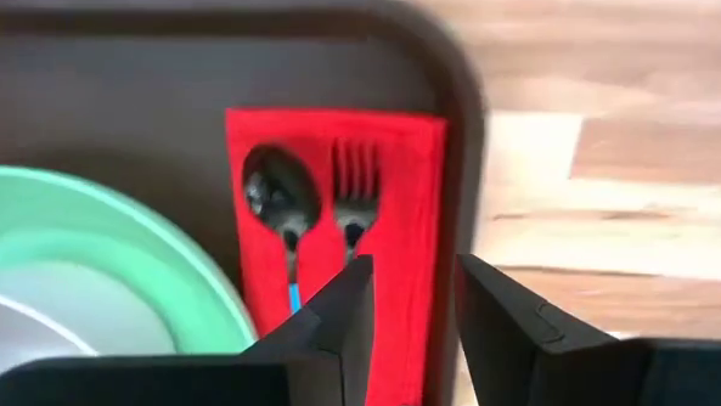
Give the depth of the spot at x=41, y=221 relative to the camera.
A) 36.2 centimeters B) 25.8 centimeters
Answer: B
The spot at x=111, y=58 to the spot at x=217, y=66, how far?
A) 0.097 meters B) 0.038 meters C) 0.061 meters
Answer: C
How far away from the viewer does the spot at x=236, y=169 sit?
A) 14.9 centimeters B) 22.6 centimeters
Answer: B
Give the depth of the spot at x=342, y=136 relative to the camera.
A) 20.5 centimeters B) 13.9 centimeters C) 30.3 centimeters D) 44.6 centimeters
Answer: A
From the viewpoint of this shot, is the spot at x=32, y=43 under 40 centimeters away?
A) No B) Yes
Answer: B
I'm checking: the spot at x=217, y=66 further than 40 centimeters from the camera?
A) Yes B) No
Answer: B
